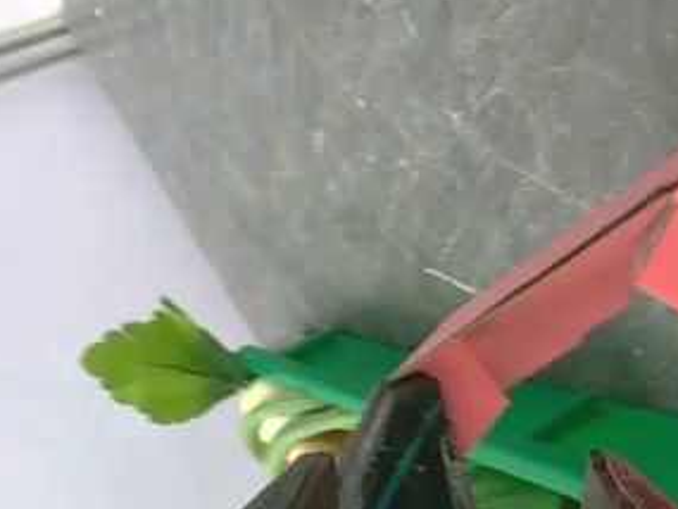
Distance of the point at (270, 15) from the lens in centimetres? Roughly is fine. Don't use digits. Forty-nine centimetres
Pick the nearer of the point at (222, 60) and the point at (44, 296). The point at (222, 60)
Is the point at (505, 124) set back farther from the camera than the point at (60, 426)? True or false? False
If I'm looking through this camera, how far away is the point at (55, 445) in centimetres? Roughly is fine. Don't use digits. Seventy-nine centimetres
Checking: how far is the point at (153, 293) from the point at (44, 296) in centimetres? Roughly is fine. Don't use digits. Nine centimetres
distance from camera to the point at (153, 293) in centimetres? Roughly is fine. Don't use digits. Eighty-five centimetres
